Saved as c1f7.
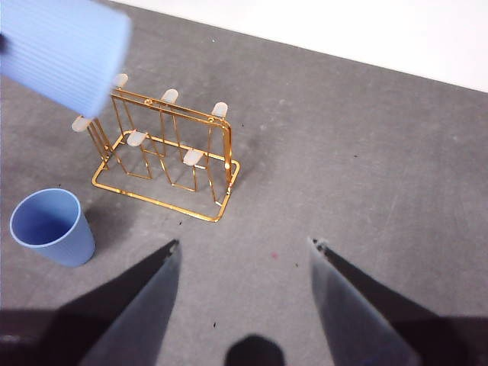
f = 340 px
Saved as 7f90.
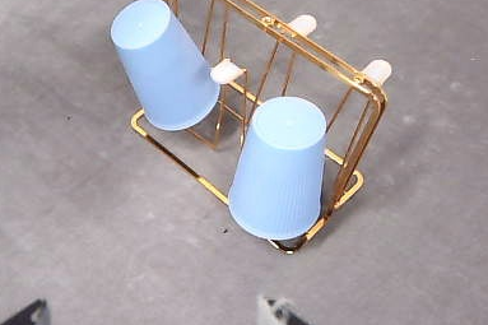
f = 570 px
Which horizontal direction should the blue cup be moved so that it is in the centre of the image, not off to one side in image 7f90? right
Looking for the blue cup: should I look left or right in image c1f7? left
